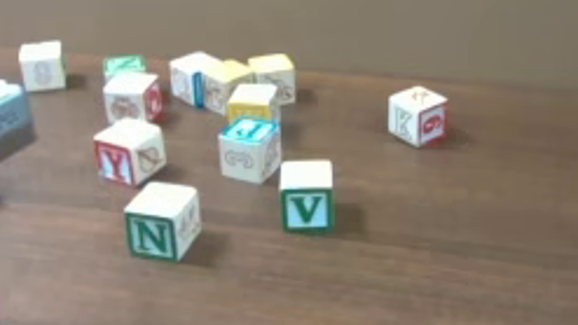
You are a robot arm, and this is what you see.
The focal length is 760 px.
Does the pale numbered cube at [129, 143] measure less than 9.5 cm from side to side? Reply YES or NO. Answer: YES
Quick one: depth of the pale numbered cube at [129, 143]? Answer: ~475 mm
